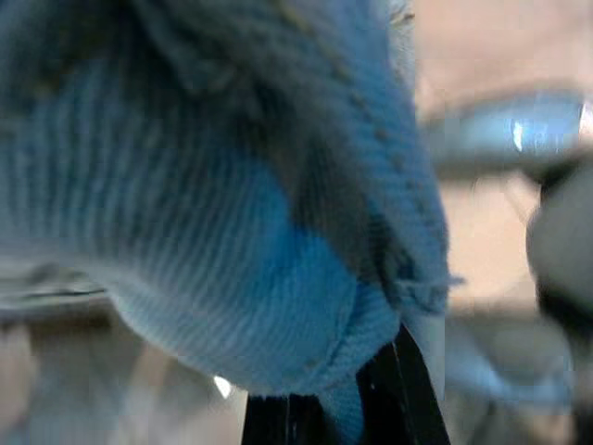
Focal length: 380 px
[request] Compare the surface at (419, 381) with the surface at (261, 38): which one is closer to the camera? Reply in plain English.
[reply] The surface at (261, 38) is closer to the camera.
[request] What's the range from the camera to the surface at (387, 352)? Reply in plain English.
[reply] Its depth is about 6.9 centimeters.
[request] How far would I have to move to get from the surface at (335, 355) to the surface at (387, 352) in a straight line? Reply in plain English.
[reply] About 1.7 centimeters, straight-line.
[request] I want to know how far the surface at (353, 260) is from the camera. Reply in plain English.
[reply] Roughly 5.8 centimeters from the viewpoint.
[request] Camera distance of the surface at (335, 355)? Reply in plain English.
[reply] 5.7 centimeters or so.
